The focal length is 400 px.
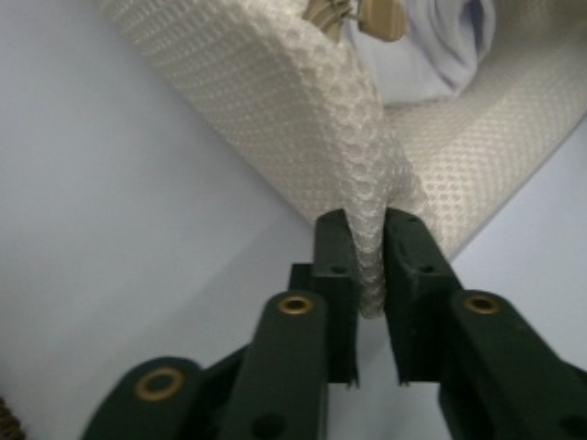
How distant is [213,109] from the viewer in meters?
0.111

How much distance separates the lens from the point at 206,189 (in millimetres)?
134

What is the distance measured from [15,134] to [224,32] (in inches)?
3.96

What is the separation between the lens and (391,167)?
90 mm

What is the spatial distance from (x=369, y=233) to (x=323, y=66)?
0.037m

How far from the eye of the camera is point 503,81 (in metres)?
0.154

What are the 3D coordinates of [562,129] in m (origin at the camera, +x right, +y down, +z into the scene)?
(0.104, -0.035, 0.145)

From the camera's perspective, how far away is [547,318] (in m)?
0.115

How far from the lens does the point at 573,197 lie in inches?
5.37

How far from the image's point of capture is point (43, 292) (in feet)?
0.390

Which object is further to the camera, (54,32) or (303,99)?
(54,32)

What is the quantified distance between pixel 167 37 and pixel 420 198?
3.02 inches

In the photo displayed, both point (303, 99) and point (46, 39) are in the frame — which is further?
point (46, 39)

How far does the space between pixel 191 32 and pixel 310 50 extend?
0.107 ft

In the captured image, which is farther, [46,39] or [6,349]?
[46,39]

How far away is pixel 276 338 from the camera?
62 mm

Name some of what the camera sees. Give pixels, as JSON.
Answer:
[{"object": "toggle", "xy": [376, 13]}]

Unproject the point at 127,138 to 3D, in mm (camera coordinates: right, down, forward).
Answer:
(-58, -29, 144)
